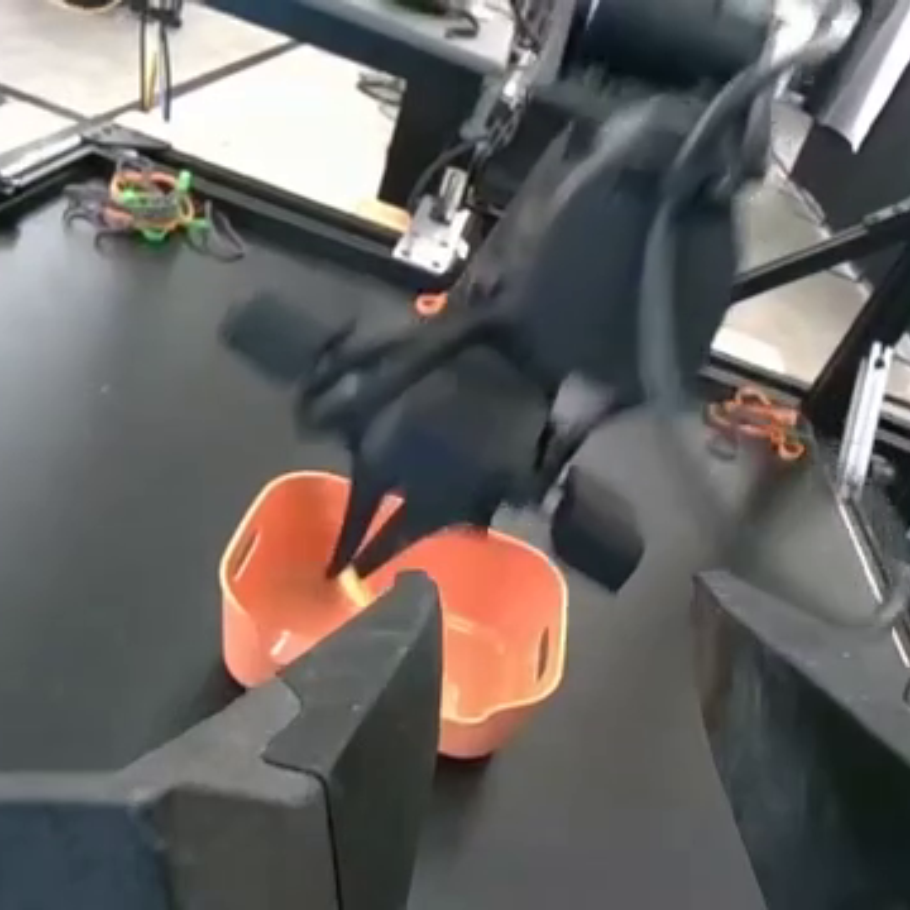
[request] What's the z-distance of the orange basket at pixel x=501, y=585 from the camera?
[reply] 42.6 cm
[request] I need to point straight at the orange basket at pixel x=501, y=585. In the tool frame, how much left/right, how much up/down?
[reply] left: 0.8 cm / down: 15.0 cm
